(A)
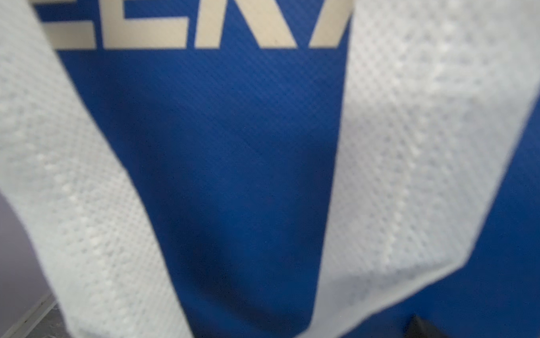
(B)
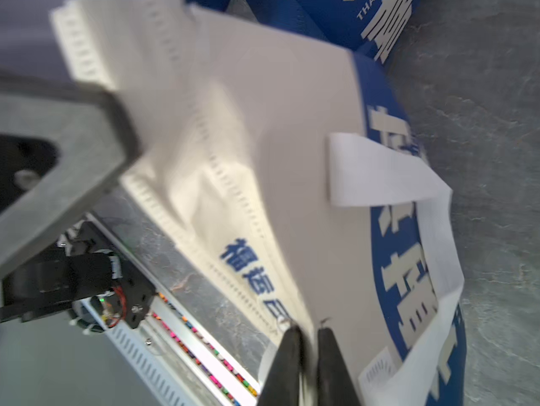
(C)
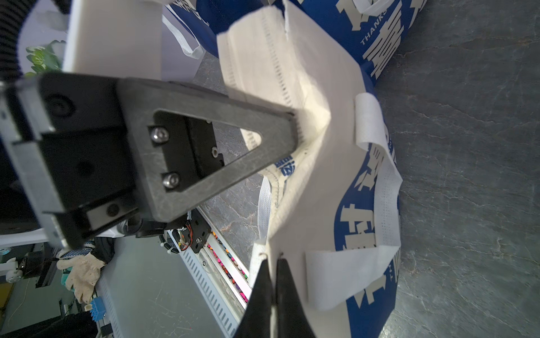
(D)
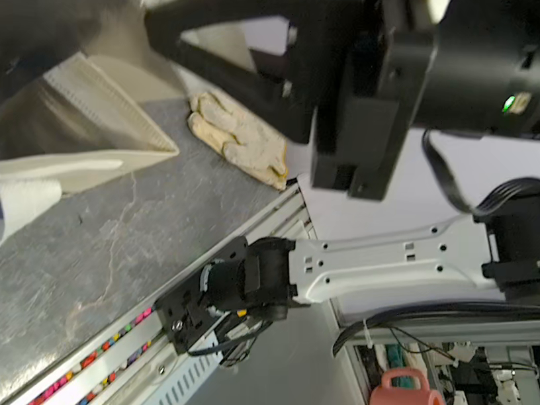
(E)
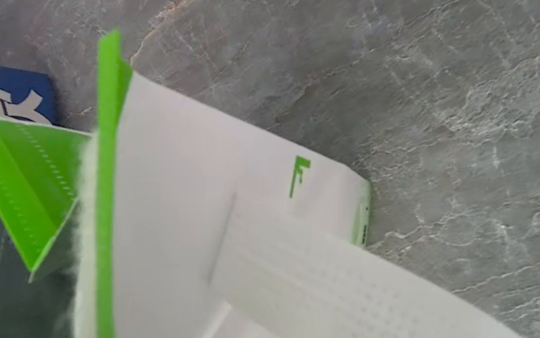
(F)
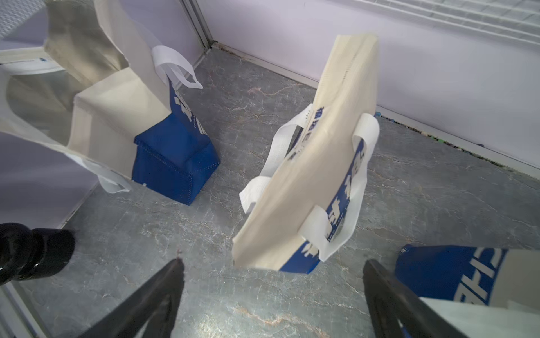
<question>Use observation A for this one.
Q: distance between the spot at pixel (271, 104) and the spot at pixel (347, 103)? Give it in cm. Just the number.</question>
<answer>1.9</answer>
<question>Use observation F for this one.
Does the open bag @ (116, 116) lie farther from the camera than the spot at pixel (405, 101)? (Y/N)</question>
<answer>N</answer>
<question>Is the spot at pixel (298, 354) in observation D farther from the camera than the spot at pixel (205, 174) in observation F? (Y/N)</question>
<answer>Y</answer>
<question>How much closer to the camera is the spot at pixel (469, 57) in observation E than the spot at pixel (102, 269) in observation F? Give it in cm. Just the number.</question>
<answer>6.4</answer>
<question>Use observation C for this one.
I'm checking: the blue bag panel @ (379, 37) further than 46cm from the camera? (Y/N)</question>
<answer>N</answer>
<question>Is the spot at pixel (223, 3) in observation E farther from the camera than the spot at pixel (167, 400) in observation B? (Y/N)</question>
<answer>N</answer>
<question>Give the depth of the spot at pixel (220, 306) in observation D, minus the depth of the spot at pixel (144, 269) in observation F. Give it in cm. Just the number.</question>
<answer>15.6</answer>
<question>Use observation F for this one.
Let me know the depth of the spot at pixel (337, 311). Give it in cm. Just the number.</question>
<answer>31.7</answer>
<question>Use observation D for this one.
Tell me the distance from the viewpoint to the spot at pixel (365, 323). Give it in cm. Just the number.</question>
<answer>83.3</answer>
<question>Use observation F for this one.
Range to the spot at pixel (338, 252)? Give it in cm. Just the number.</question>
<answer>34.6</answer>
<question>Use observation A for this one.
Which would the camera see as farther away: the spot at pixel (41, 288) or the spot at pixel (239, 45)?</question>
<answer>spot at pixel (41, 288)</answer>
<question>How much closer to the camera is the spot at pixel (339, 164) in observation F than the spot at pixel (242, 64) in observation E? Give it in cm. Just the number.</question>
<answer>21.1</answer>
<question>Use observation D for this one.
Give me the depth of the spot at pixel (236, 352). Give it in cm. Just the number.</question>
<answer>60.5</answer>
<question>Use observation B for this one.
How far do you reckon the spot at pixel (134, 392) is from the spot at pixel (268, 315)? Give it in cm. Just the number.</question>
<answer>49.8</answer>
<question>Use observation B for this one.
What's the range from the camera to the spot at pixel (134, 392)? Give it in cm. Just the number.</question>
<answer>48.5</answer>
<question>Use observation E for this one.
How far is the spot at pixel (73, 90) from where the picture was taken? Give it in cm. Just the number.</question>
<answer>42.6</answer>
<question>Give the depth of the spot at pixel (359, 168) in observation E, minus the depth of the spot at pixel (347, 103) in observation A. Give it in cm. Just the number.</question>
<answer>28.7</answer>
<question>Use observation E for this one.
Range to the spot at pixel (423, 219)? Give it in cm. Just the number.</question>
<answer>33.6</answer>
